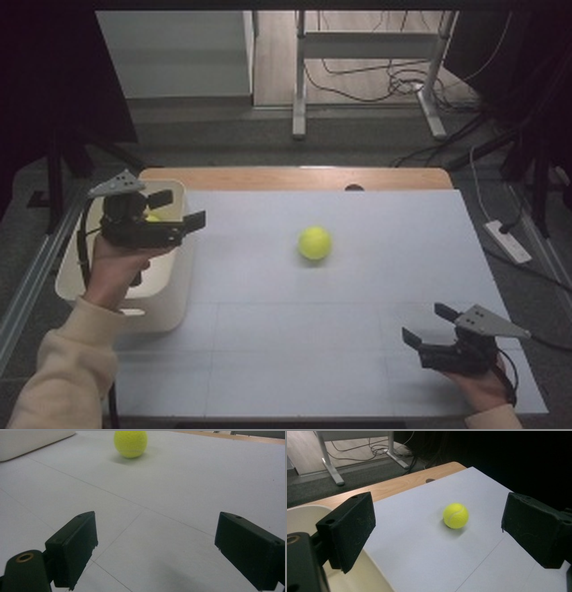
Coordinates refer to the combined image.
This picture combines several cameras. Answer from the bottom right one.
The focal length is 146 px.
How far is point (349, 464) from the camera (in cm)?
166.7
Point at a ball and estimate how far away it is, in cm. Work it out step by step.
Location: (455, 514)
Edge pixels: (442, 516), (468, 516)
Size in the image = 468 − 442 = 26 px
Physical size ≈ 6.5 cm
Depth = focal length × physical size ÷ size in the image = 146 × 6.5 ÷ 26 = 36.5 cm
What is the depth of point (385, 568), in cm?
27.1
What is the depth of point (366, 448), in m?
2.039
